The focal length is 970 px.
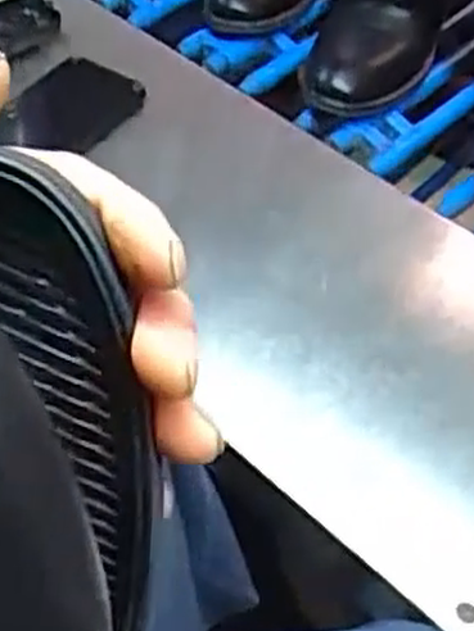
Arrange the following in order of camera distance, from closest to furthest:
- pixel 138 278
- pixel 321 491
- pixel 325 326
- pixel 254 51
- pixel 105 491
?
pixel 138 278 → pixel 105 491 → pixel 321 491 → pixel 325 326 → pixel 254 51

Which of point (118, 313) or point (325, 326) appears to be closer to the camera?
point (118, 313)

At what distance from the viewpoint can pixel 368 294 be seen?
2.019 feet

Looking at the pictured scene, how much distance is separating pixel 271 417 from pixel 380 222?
163 mm

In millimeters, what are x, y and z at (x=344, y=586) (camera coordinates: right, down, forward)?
(68, 171, 624)

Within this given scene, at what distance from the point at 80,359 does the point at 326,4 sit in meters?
0.75

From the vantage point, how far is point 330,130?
771 millimetres

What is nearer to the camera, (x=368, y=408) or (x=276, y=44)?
(x=368, y=408)

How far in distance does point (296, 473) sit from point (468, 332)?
14.9 cm

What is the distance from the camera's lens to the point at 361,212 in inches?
25.79

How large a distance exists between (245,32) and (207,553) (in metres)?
0.45

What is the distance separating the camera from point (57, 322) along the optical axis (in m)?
0.24

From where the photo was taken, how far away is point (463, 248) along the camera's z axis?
63.6cm

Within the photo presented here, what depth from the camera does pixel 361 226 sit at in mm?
646

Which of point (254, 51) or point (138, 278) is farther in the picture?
point (254, 51)

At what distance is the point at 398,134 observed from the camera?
0.78m

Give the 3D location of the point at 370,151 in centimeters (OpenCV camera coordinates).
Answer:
(11.0, -13.5, 78.7)

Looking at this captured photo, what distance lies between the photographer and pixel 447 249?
63.2 cm

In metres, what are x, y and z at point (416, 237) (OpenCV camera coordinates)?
(0.119, -0.052, 0.637)

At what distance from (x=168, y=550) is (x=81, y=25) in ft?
1.48

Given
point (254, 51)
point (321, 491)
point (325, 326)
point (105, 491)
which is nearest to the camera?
point (105, 491)

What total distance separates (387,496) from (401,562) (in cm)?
4.0

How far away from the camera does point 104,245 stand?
0.730 ft
